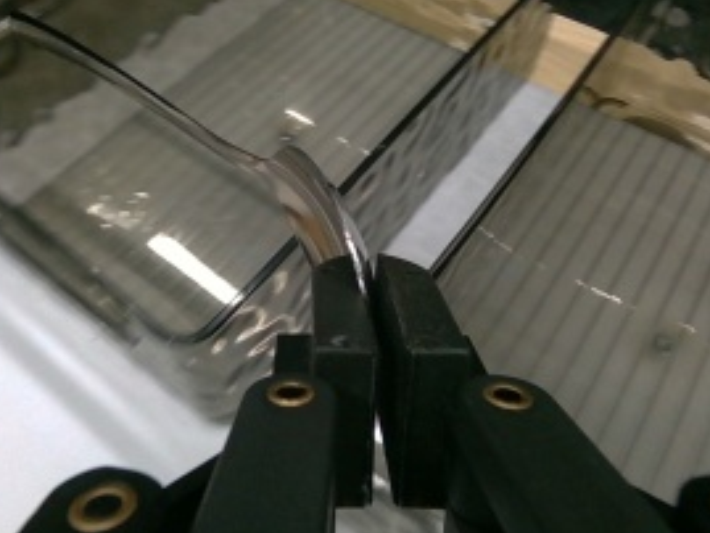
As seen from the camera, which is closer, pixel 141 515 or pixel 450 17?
pixel 141 515

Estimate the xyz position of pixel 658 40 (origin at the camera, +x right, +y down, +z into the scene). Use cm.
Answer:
(14.2, -10.6, 27.9)

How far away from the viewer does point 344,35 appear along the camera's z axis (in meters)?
0.33

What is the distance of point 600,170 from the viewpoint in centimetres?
28.3

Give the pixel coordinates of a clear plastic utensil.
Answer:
(186,112)

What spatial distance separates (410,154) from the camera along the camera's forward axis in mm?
210

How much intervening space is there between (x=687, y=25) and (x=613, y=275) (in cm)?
12.2

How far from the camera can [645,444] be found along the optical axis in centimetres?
21.3

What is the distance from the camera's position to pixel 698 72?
11.04 inches

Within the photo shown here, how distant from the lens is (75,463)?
7.72 inches

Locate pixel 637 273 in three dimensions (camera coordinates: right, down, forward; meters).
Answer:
(0.119, 0.003, 0.252)

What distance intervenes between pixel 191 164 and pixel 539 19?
0.576 feet

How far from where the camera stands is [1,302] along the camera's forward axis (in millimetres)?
228

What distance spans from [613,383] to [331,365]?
7.18 inches

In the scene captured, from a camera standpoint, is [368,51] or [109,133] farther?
[368,51]

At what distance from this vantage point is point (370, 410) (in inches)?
3.04

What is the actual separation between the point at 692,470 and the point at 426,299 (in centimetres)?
17.5

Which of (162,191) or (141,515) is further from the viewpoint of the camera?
(162,191)
